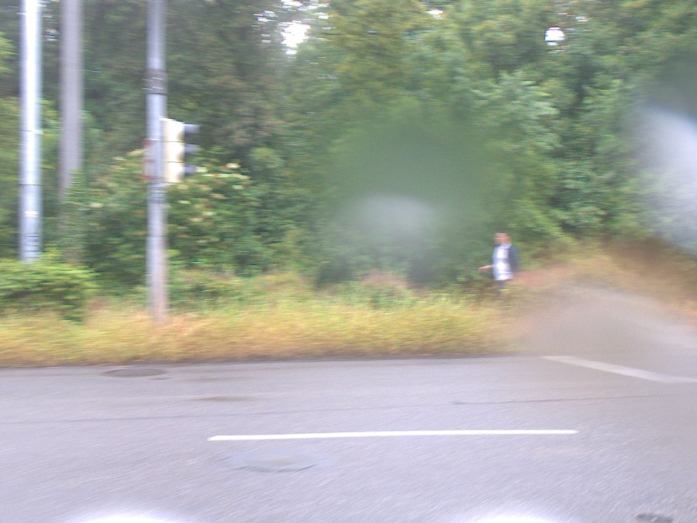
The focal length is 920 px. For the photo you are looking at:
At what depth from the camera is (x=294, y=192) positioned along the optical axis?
75.4 feet

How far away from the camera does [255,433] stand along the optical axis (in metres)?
7.45

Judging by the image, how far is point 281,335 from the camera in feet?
42.2

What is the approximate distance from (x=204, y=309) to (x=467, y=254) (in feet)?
30.0

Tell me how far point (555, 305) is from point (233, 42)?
37.8ft

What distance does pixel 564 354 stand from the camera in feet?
44.5

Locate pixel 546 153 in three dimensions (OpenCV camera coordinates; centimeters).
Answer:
(515, -268, 2428)

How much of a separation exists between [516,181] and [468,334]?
8734mm

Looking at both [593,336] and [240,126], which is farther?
[240,126]

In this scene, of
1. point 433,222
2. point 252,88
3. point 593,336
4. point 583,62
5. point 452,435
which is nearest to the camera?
point 452,435

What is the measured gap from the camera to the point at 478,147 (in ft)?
72.8

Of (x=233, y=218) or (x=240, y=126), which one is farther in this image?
(x=240, y=126)

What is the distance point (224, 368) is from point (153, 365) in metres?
0.95

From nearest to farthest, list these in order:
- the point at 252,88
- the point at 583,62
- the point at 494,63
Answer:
the point at 252,88, the point at 583,62, the point at 494,63

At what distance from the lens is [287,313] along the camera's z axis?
13.2 metres

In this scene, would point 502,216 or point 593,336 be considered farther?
point 502,216

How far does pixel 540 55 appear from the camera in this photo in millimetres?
32158

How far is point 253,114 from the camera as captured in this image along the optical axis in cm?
2280

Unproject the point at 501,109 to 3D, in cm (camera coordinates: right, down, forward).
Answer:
(388, -367, 2360)

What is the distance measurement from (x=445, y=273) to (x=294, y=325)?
327 inches

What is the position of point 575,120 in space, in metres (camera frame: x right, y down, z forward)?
(6.96, -4.13, 28.49)

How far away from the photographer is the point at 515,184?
72.8ft

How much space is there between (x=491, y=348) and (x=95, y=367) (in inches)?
225
